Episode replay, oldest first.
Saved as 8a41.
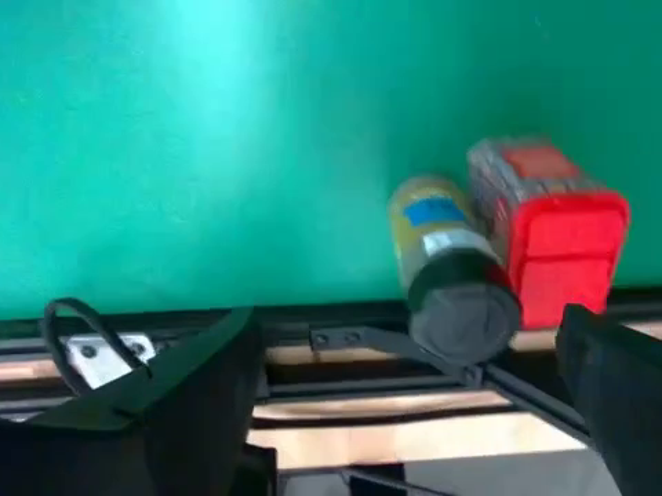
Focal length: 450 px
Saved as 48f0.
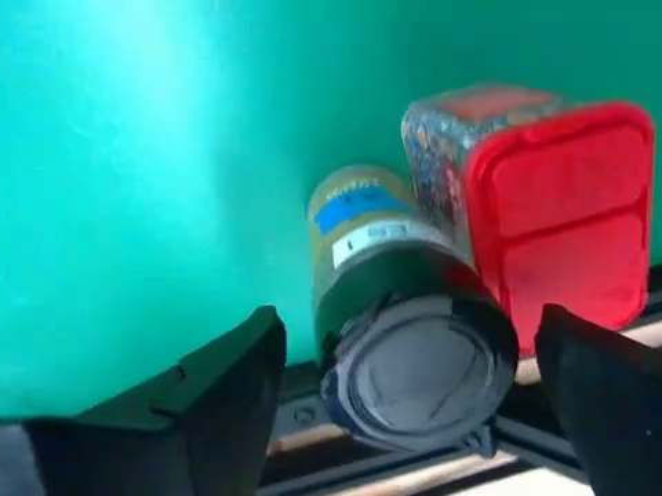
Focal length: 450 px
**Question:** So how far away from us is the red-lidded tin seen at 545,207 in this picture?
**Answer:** Approximately 106 millimeters

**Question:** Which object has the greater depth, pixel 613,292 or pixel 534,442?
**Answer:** Pixel 534,442

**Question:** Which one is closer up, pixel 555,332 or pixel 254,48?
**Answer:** Pixel 555,332

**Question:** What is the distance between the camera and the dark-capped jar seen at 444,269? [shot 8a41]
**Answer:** Approximately 174 millimeters

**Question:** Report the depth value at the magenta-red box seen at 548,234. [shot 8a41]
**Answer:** Approximately 177 millimeters

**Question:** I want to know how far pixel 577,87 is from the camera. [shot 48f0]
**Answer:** Approximately 177 millimeters

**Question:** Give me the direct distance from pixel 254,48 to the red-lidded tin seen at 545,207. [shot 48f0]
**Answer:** Approximately 116 millimeters

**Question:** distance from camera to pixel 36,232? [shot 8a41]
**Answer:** Approximately 279 millimeters

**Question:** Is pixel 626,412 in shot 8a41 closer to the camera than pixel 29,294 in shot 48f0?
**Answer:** Yep

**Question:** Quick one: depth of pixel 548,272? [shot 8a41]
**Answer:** Approximately 186 millimeters

